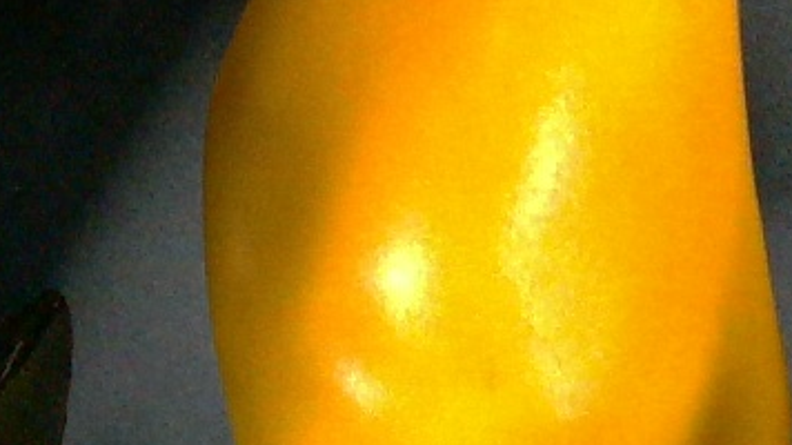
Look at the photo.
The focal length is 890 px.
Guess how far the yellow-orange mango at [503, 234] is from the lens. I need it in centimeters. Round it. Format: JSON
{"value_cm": 7}

